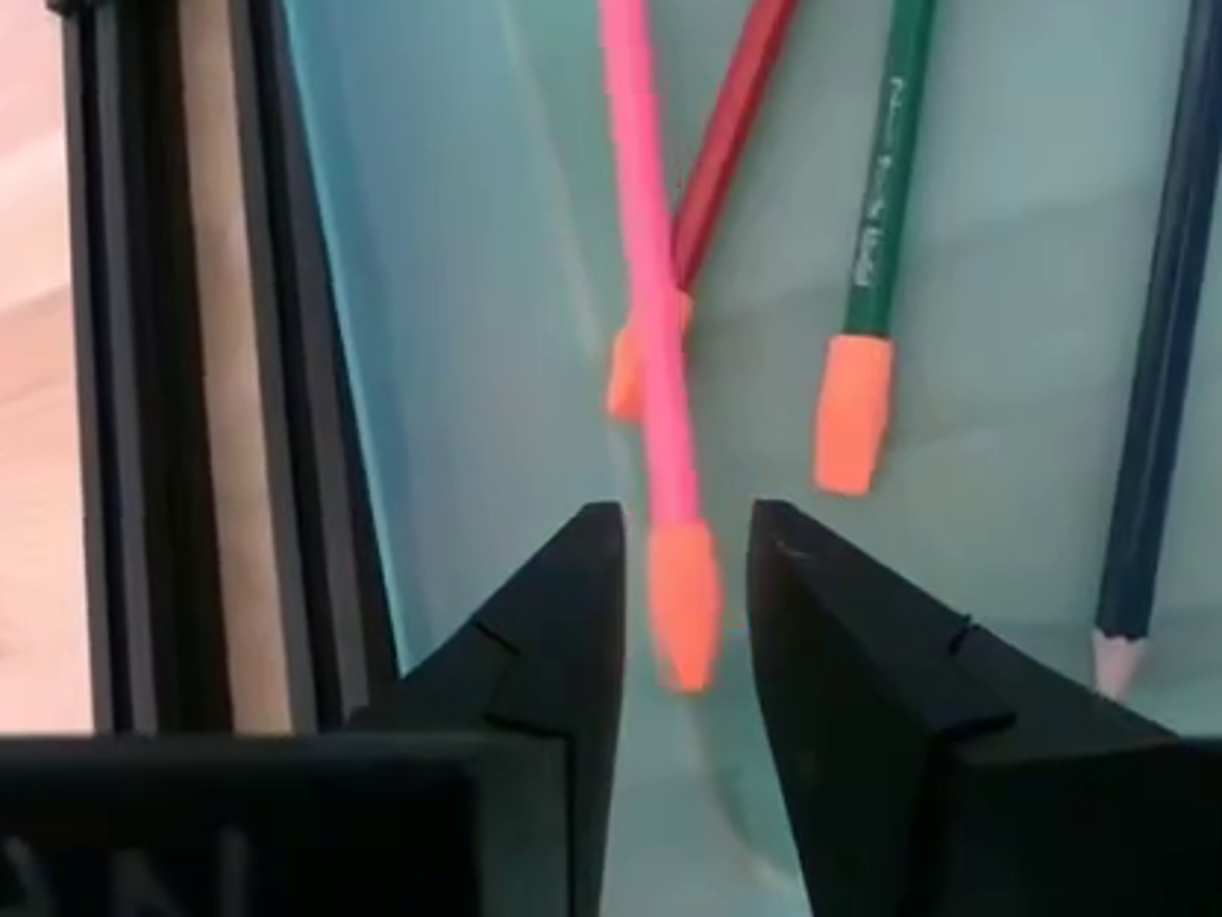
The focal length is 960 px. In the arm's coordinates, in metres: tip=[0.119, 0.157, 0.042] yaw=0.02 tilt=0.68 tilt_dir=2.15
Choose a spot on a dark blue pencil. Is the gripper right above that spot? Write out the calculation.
Dark blue pencil: pixel (1191, 210)
Spot straight below the gripper: (785, 576)
Error right in the picture: about 0.064 m
Error up in the picture: about 0.052 m
Picture right, in the arm's axes = (cos(yaw), sin(yaw)) = (cos(0.02), sin(0.02)) = (1.000, 0.020)
Picture up, in the arm's axes = (-sin(yaw), cos(yaw)) = (-0.020, 1.000)
Move = error right * picture right + error up * picture up = 0.064 * (1.000, 0.020) + 0.052 * (-0.020, 1.000) = (0.063, 0.053) m
Target = tip + move = (0.119, 0.157) + (0.063, 0.053) = (0.182, 0.210) m
Length of the move = sqrt(0.063^2 + 0.053^2) = 0.082 m
Lined up (within 0.02 m)? 0.082 >= 0.02, so no
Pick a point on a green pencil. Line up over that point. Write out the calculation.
Green pencil: pixel (897, 124)
Spot straight below the gripper: (785, 576)
Error right in the picture: about 0.023 m
Error up in the picture: about 0.074 m
Picture right, in the arm's axes = (cos(yaw), sin(yaw)) = (cos(0.02), sin(0.02)) = (1.000, 0.020)
Picture up, in the arm's axes = (-sin(yaw), cos(yaw)) = (-0.020, 1.000)
Move = error right * picture right + error up * picture up = 0.023 * (1.000, 0.020) + 0.074 * (-0.020, 1.000) = (0.022, 0.074) m
Target = tip + move = (0.119, 0.157) + (0.022, 0.074) = (0.141, 0.231) m
Length of the move = sqrt(0.022^2 + 0.074^2) = 0.077 m
Lined up before moving (within 0.02 m)? 0.077 >= 0.02, so no
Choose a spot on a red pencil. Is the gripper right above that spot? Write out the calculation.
Red pencil: pixel (759, 77)
Spot straight below the gripper: (785, 576)
Error right in the picture: about 0.002 m
Error up in the picture: about 0.086 m
Picture right, in the arm's axes = (cos(yaw), sin(yaw)) = (cos(0.02), sin(0.02)) = (1.000, 0.020)
Picture up, in the arm's axes = (-sin(yaw), cos(yaw)) = (-0.020, 1.000)
Move = error right * picture right + error up * picture up = 0.002 * (1.000, 0.020) + 0.086 * (-0.020, 1.000) = (0.000, 0.086) m
Target = tip + move = (0.119, 0.157) + (0.000, 0.086) = (0.119, 0.243) m
Length of the move = sqrt(0.000^2 + 0.086^2) = 0.086 m
Lined up (within 0.02 m)? 0.086 >= 0.02, so no
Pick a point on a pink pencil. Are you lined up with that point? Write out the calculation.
Pink pencil: pixel (633, 183)
Spot straight below the gripper: (785, 576)
Error right in the picture: about -0.024 m
Error up in the picture: about 0.071 m
Picture right, in the arm's axes = (cos(yaw), sin(yaw)) = (cos(0.02), sin(0.02)) = (1.000, 0.020)
Picture up, in the arm's axes = (-sin(yaw), cos(yaw)) = (-0.020, 1.000)
Move = error right * picture right + error up * picture up = -0.024 * (1.000, 0.020) + 0.071 * (-0.020, 1.000) = (-0.025, 0.071) m
Target = tip + move = (0.119, 0.157) + (-0.025, 0.071) = (0.094, 0.228) m
Length of the move = sqrt((-0.025)^2 + 0.071^2) = 0.075 m
Lined up (within 0.02 m)? 0.075 >= 0.02, so no
